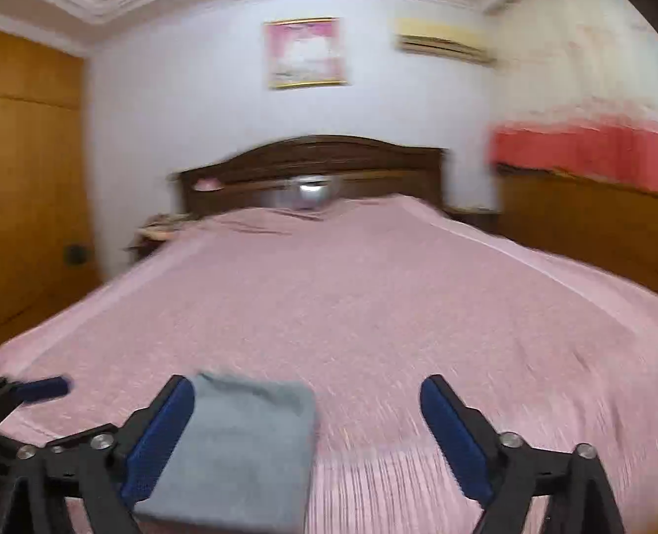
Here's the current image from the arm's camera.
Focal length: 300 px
| lens-to-pixel column 208, row 160 distance | 2.4 metres |
| pixel column 205, row 203 depth from viewpoint | 2.4 metres |
| estimated 3D distance, pixel column 255, row 131 to pixel column 288, row 83 | 0.5 metres |
| which nearer pixel column 341, row 189 vs pixel column 526, row 170 | Pixel column 526, row 170 |
| viewer distance to pixel column 288, row 83 | 2.3 metres |
